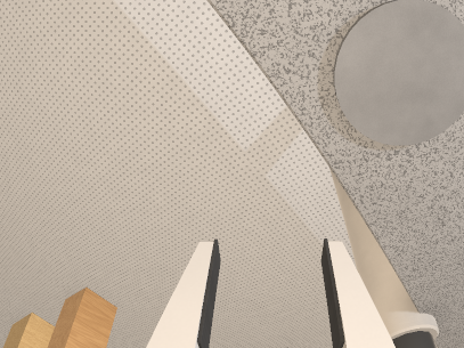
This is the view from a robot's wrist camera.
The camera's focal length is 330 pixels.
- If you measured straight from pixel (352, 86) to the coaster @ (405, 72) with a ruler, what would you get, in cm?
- About 4 cm.
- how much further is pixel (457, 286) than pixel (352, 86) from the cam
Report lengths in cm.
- 12 cm farther.
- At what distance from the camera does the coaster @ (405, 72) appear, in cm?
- Depth: 18 cm.
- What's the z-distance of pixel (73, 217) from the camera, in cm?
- The depth is 150 cm.
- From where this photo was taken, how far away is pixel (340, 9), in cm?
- It's about 17 cm away.
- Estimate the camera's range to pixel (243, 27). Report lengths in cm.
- I'd estimate 18 cm.
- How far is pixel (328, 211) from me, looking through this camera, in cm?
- Somewhere near 137 cm.
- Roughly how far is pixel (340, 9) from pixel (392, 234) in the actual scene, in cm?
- Around 19 cm, point to point.
